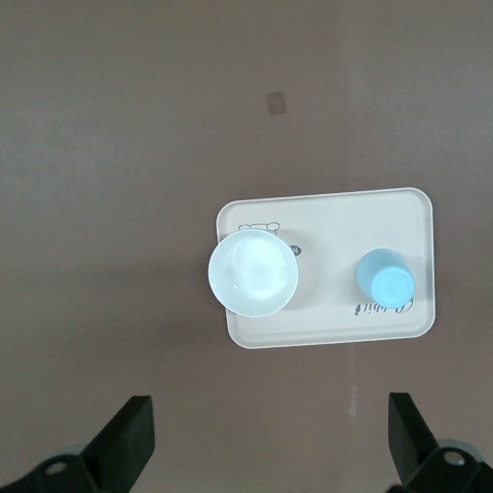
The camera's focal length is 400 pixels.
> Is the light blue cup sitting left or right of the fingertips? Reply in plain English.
Right!
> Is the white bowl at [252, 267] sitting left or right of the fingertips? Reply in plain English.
Left!
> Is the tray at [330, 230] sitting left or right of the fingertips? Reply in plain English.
Right!
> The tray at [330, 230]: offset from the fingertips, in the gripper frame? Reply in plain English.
Move 5.6 cm to the right, 5.5 cm up and 41.3 cm forward.
